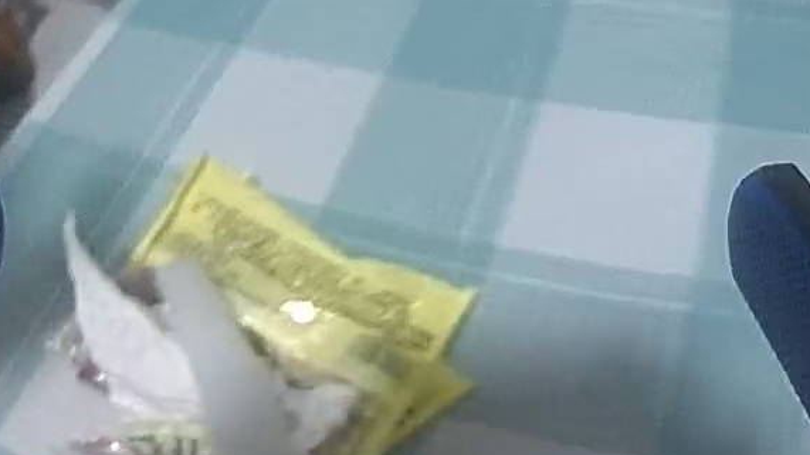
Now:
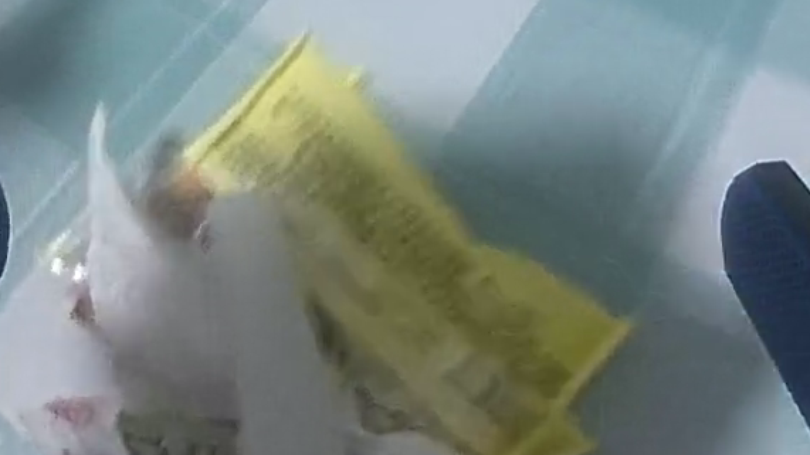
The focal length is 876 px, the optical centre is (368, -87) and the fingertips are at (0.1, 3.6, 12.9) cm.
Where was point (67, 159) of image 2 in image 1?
[53, 284]
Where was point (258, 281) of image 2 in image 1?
[201, 312]
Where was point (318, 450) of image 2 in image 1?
[260, 413]
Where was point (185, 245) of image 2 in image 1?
[149, 305]
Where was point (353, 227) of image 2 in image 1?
[262, 268]
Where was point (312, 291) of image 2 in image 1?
[240, 316]
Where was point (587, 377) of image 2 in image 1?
[449, 335]
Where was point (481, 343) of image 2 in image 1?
[365, 324]
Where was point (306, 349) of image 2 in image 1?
[242, 350]
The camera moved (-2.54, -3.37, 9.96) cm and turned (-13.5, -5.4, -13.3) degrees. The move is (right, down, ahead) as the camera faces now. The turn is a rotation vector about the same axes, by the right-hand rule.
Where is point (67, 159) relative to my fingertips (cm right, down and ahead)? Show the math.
Match in image 1: (53, 284)
Lens distortion: too large to triangulate
Depth by eye ≈ 24.4 cm
Right of the camera ≈ -9.0 cm
Down from the camera ≈ 7.4 cm
From the fingertips = (right, down, depth) − fingertips = (-9.0, 7.4, 24.4) − (0.1, 3.6, 12.9) = (-9.1, 3.8, 11.5) cm
If I closed now, would that point be between the fingertips? no
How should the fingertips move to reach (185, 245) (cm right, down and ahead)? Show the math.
Match in image 1: (149, 305)
Lens distortion: large, but it has little effect on this depth
With the camera's turn undone = (149, 305) rotated by (13.5, 5.4, 13.3) degrees = (192, 28)
Shift in y = 28 − 245 = -217 px
Pixels from centre = 28 − (-87) = 115 px
Depth = (focal length × move down − pixels from centre × move ahead) ÷ shift = (876 × (-3.37) − 115 × 9.96) ÷ (-217) = (-2952.12 − 1145.4) ÷ (-217) = -4097.52 ÷ (-217) = 18.9 cm
Right of the camera ≈ -4.2 cm
Down from the camera ≈ 7.7 cm
From the fingertips = (right, down, depth) − fingertips = (-4.2, 7.7, 18.9) − (0.1, 3.6, 12.9) = (-4.3, 4.1, 6.0) cm
If I closed now, would that point be between the fingertips? no
